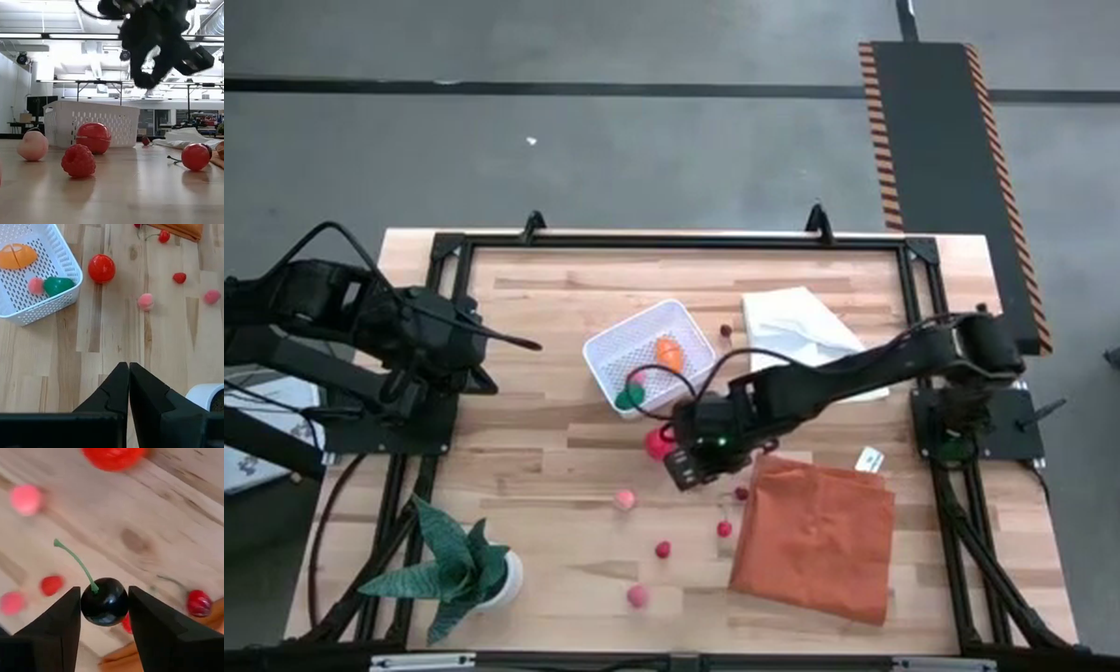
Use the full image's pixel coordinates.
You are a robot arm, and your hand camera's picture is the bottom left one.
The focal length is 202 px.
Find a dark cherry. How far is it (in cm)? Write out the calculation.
Location: (104, 601)
Edge pixels: (104, 577), (104, 626)
Size in the image = 626 − 577 = 49 px
Real size ≈ 2.6 cm
Distance = focal length × real size / size in the image = 202 × 2.6 / 49 = 10.7 cm
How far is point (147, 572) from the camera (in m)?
0.199
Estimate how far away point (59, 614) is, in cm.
7.2
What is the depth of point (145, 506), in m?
0.178
